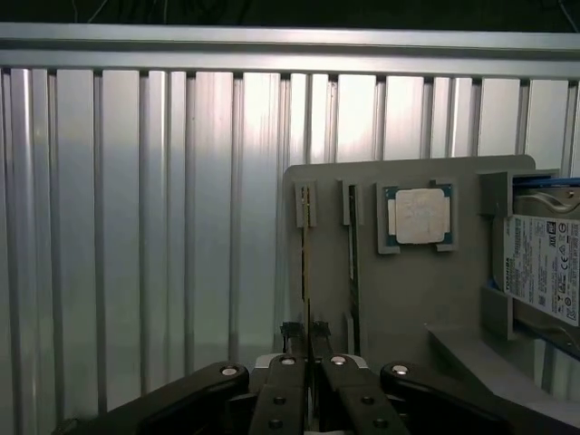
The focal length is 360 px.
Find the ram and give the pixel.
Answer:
(305, 262)

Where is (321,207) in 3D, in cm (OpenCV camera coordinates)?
(2.7, -1.1, 29.5)

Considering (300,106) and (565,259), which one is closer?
(565,259)

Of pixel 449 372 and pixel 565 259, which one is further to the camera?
pixel 449 372

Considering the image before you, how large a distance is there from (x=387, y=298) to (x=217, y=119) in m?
0.209

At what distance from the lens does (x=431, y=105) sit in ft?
0.979

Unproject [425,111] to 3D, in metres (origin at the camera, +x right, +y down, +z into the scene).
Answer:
(0.115, -0.093, 0.299)

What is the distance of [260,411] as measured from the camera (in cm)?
7.9

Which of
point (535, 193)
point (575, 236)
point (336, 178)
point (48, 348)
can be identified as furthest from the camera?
point (48, 348)

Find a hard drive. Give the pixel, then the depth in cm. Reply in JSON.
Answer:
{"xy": [544, 268], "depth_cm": 22.7}

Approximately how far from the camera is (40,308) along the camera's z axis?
31.5cm

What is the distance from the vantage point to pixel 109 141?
305mm

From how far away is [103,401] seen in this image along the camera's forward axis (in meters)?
0.321

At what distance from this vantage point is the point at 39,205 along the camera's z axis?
31.0cm

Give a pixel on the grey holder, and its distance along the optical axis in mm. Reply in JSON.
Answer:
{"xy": [407, 299], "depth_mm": 298}

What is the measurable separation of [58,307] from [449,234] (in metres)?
0.341

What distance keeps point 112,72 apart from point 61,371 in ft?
0.884

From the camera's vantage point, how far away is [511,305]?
0.855ft

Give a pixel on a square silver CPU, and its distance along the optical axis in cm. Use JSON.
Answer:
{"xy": [420, 216], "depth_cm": 28.1}

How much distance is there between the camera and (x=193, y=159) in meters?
0.306

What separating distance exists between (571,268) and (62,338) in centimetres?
39.1
